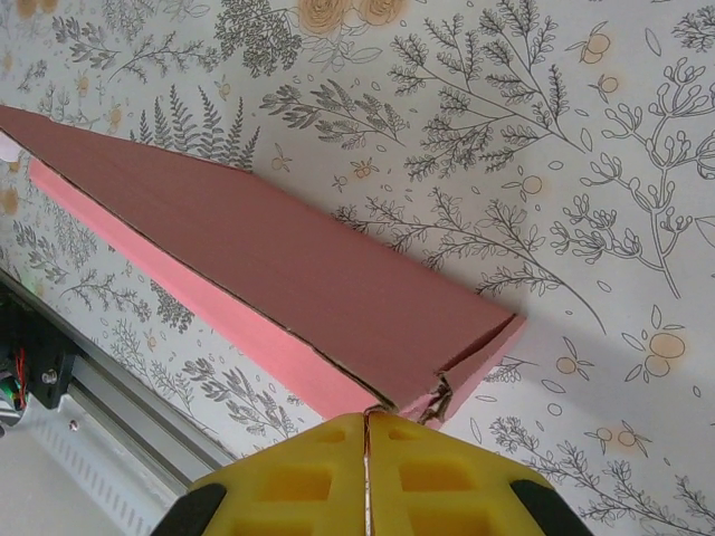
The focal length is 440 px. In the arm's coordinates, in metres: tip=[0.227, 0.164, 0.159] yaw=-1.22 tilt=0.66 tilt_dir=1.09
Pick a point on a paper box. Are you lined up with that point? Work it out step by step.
Paper box: pixel (359, 328)
Spot straight below the gripper: (496, 341)
Gap right in the picture ≈ -0.014 m
Gap up in the picture ≈ 0.019 m
Picture right, in the arm's axes = (cos(yaw), sin(yaw)) = (cos(-1.22), sin(-1.22)) = (0.344, -0.939)
Picture up, in the arm's axes = (-sin(yaw), cos(yaw)) = (0.939, 0.344)
Move = gap right × picture right + gap up × picture up = -0.014 × (0.344, -0.939) + 0.019 × (0.939, 0.344) = (0.013, 0.020) m
Target = tip + move = (0.227, 0.164) + (0.013, 0.020) = (0.240, 0.184) m
Distance to move = √(0.013² + 0.020²) = 0.024 m
Lined up (within 0.02 m)? 0.024 ≥ 0.02, so no
